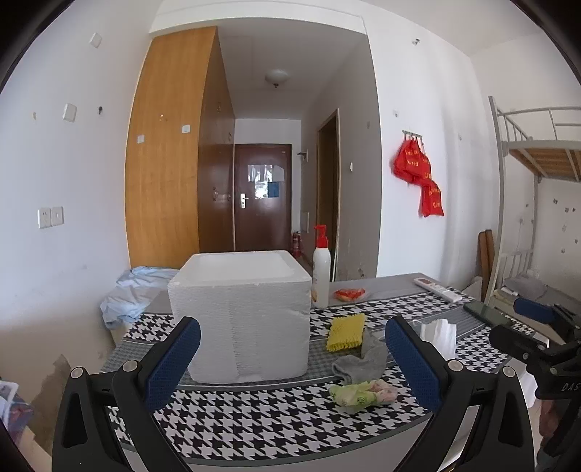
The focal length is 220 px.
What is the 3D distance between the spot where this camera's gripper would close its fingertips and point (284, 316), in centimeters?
14.5

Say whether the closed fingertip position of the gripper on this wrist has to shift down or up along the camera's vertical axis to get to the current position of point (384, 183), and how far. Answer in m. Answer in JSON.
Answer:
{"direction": "up", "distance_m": 0.517}

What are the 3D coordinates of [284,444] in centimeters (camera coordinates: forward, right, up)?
(18.3, -0.8, -21.7)

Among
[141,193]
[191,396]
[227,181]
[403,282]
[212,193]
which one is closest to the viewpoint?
[191,396]

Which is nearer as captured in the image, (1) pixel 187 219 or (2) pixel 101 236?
(2) pixel 101 236

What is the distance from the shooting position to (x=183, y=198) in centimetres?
132.5

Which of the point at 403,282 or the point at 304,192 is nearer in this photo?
the point at 403,282

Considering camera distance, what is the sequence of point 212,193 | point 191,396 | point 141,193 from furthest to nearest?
point 212,193, point 141,193, point 191,396

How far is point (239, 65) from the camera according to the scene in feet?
5.695

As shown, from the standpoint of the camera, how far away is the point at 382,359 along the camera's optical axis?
30.7 centimetres

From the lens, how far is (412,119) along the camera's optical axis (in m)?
1.338

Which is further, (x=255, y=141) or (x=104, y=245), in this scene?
(x=255, y=141)

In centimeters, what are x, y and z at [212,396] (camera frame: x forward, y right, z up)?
(25.1, -11.0, -20.1)

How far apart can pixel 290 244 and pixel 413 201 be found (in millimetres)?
2756

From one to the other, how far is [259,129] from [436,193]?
322.3 centimetres

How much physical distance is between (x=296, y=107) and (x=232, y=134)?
1.135 metres

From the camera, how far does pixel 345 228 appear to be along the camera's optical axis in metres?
2.107

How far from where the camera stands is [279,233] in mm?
3992

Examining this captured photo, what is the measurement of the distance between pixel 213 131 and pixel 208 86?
46.2cm

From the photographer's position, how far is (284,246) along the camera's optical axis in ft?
13.315

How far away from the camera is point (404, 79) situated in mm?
1244

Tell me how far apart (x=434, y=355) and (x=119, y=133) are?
1.758 metres

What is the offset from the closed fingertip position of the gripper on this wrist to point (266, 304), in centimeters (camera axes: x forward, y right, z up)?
(12.8, -3.0, -2.6)

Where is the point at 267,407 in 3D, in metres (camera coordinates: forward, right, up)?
(0.241, -0.032, -0.203)

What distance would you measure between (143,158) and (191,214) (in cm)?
56.0

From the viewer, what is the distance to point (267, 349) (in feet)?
0.896

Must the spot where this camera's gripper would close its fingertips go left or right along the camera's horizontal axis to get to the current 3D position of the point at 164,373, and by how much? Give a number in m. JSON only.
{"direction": "left", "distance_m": 0.049}
